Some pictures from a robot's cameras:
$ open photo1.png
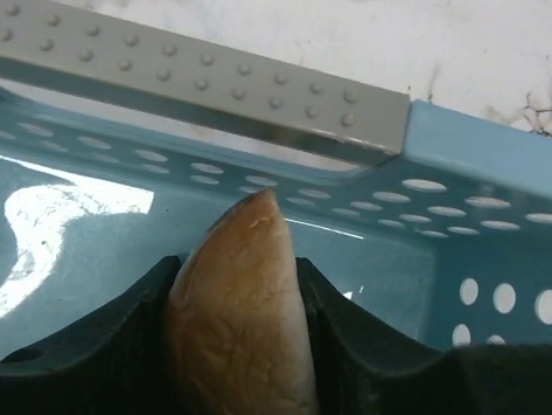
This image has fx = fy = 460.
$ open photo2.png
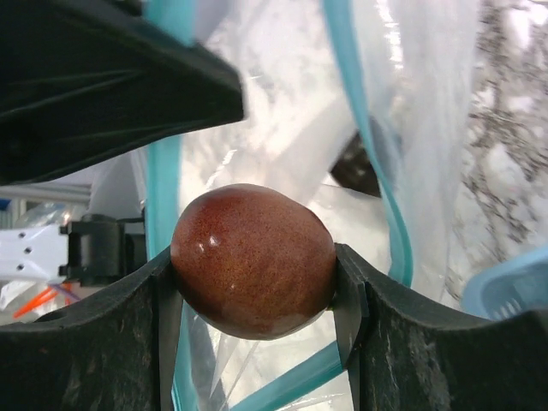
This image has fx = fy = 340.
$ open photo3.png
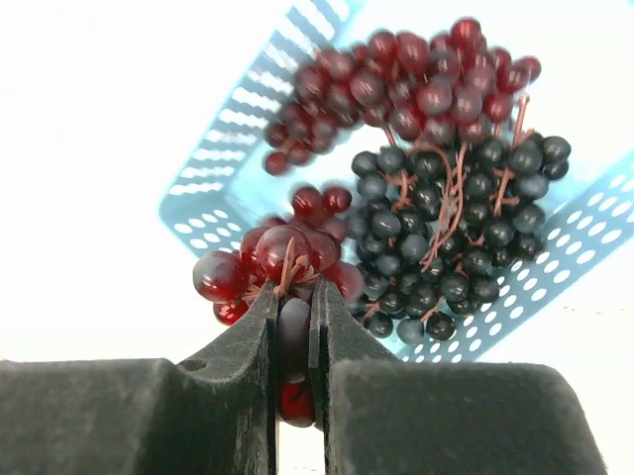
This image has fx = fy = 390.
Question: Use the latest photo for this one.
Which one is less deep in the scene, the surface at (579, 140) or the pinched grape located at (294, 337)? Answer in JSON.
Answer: {"estimate": "pinched grape located at (294, 337)"}

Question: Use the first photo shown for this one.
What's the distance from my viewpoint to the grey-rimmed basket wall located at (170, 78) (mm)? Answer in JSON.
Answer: {"estimate_mm": 79}

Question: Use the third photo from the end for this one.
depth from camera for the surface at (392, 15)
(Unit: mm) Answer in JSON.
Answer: {"estimate_mm": 175}

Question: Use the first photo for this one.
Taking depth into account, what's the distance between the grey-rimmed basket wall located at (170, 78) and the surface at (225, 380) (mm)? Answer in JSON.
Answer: {"estimate_mm": 56}

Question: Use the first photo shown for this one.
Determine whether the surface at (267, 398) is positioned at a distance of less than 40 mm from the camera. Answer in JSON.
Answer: {"estimate": false}

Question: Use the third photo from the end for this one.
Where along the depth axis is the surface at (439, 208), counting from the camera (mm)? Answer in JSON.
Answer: {"estimate_mm": 118}

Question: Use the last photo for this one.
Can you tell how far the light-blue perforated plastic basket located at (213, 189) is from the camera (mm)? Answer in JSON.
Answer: {"estimate_mm": 293}

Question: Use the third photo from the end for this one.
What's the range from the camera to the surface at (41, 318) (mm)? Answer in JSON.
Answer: {"estimate_mm": 144}

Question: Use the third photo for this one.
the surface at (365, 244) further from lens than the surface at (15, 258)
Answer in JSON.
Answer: {"estimate": false}

